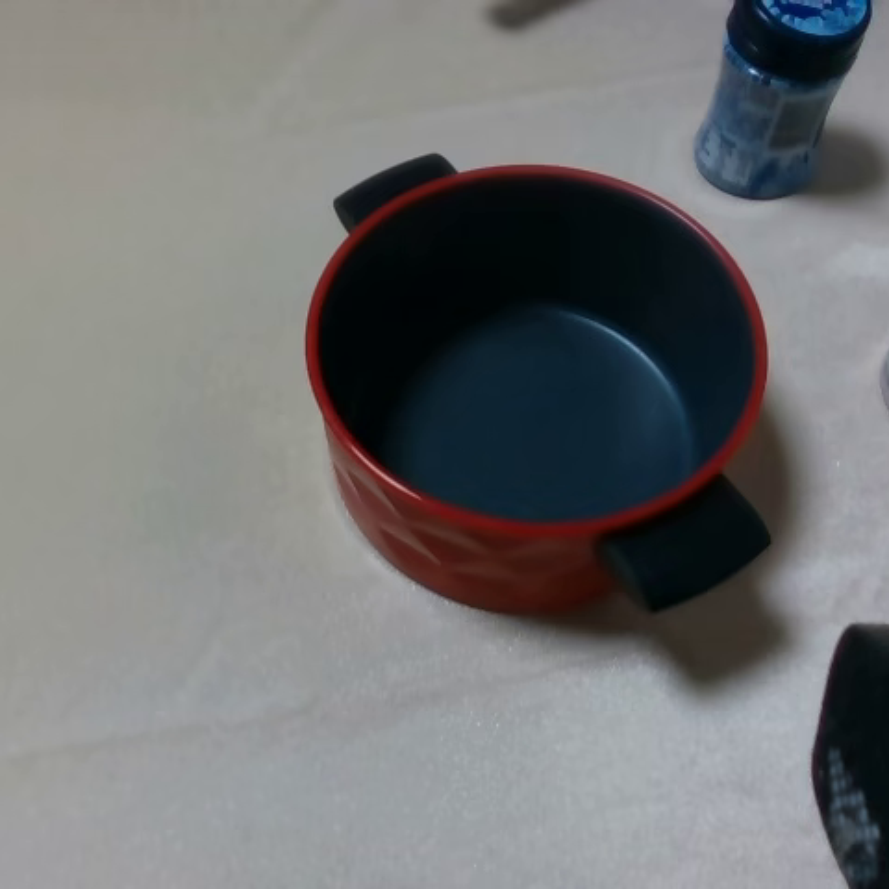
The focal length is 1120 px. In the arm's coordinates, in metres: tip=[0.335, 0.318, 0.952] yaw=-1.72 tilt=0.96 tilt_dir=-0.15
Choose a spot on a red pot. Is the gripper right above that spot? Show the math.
Red pot: at (539, 378)
Going straight down, the gripper lands: below the picture
Offset right in the picture ≈ 0.078 m
Offset up in the picture ≈ 0.208 m
Picture right, in the arm's axes = (cos(yaw), sin(yaw)) = (cos(-1.72), sin(-1.72)) = (-0.149, -0.989)
Picture up, in the arm's axes = (-sin(yaw), cos(yaw)) = (0.989, -0.149)
Move = offset right × picture right + offset up × picture up = 0.078 × (-0.149, -0.989) + 0.208 × (0.989, -0.149) = (0.194, -0.108) m
New position = tip + move = (0.335, 0.318) + (0.194, -0.108) = (0.529, 0.210) m
Length of the move = √(0.194² + (-0.108)²) = 0.222 m
Lined up (within 0.02 m)? 0.222 ≥ 0.02, so no
